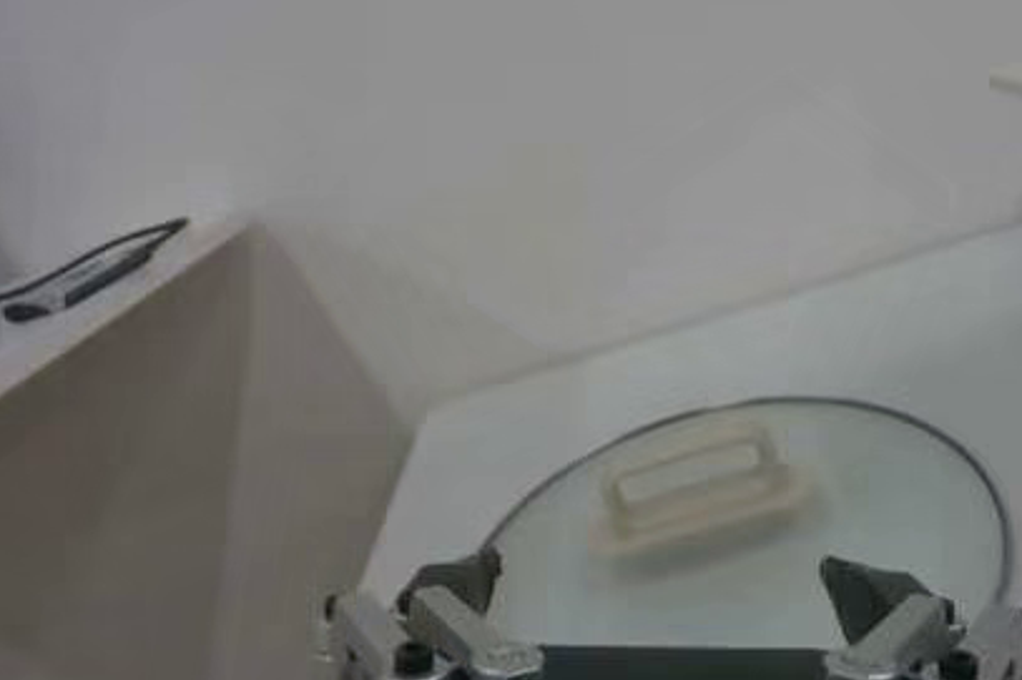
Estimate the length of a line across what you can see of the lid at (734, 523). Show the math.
Actual size ≈ 27.6 cm
Opposite edges: (503, 523), (1005, 523)
Size in pixels = 1005 - 503 = 502 px
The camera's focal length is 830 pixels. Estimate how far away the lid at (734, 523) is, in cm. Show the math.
Depth = focal length × actual size / size in pixels = 830 × 27.6 / 502 = 45.6 cm
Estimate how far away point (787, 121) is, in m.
0.617
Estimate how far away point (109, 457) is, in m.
0.716
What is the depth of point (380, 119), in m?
0.606
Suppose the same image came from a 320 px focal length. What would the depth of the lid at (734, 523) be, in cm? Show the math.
Depth = focal length × actual size / size in pixels = 320 × 27.6 / 502 = 17.6 cm
